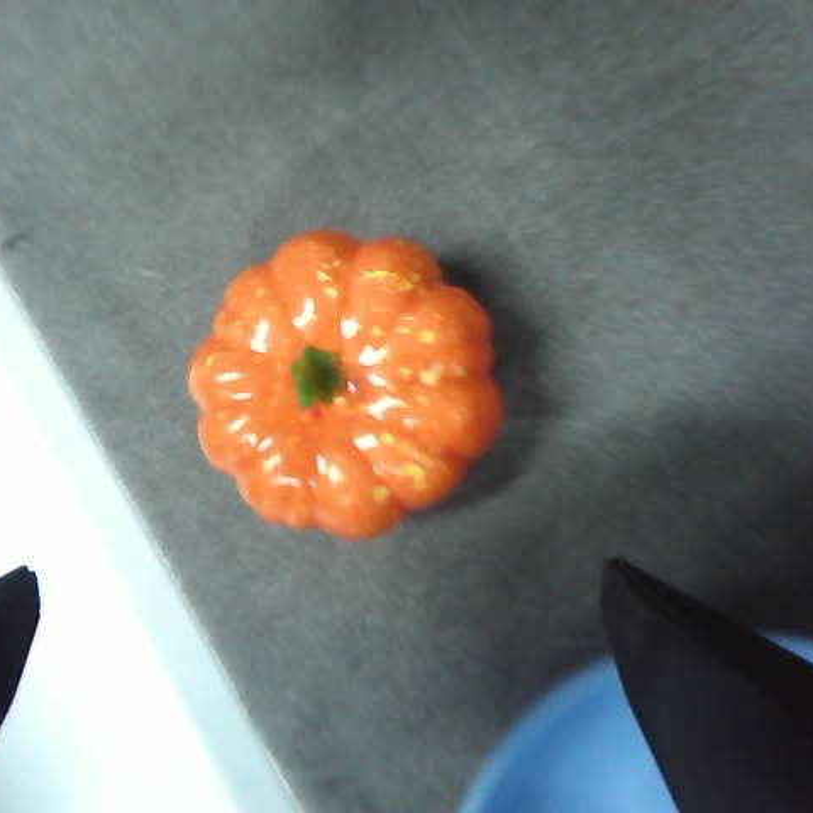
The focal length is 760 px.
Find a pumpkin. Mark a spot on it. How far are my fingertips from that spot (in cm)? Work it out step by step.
Where the fingertips would meet: pixel (324, 587), depth ≈ 12.3 cm
Pumpkin: pixel (342, 381), depth ≈ 18.9 cm
Ahead = object depth − fingertip depth = 18.9 − 12.3 = 6.6 cm
Right of the fingertips ≈ 0.5 cm
Down from the fingertips ≈ -3.5 cm
Straight-line distance = √(ahead² + right² + down²) = √(6.6² + 0.5² + (-3.5)²) = 7.5 cm
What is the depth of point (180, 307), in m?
0.250
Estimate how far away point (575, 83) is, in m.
0.227
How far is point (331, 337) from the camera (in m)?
0.192
